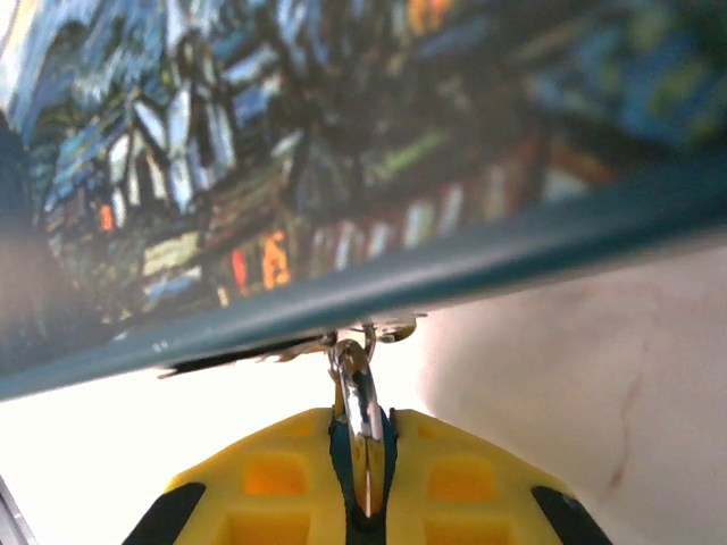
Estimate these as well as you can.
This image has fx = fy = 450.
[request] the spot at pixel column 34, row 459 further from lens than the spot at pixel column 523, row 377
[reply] yes
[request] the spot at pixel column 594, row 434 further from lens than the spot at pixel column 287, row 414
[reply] no
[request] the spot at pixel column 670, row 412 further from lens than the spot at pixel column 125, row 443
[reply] no
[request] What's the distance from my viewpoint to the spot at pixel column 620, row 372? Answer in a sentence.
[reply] The spot at pixel column 620, row 372 sits about 3.2 inches away.
